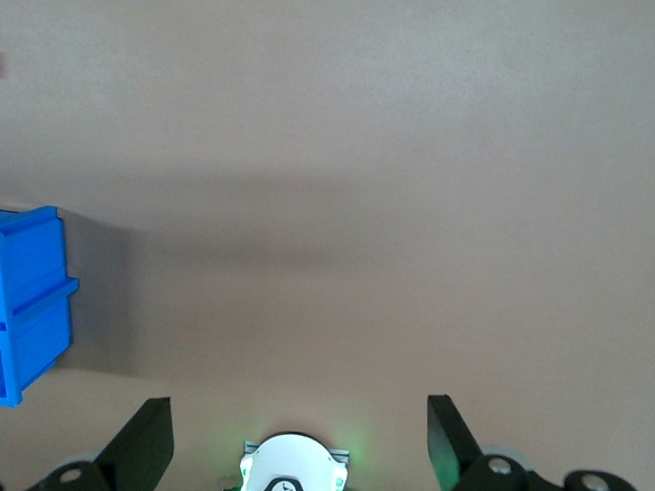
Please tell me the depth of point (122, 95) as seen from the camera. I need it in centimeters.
61.2cm
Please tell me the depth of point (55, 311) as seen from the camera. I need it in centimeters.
66.8cm
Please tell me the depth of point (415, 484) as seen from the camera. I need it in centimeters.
77.0cm
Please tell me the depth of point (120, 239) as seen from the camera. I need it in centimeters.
67.8cm
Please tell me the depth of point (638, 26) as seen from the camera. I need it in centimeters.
53.3cm
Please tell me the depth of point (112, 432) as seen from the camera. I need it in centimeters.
79.4cm
